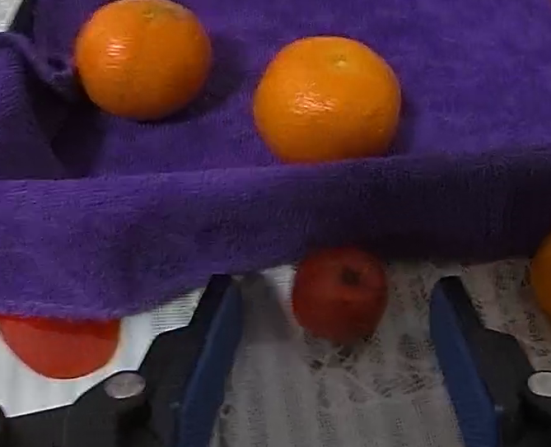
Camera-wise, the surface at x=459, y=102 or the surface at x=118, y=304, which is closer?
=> The surface at x=118, y=304
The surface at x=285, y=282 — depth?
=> Approximately 134 millimetres
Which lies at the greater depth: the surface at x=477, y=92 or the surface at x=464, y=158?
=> The surface at x=477, y=92
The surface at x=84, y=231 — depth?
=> Approximately 104 millimetres
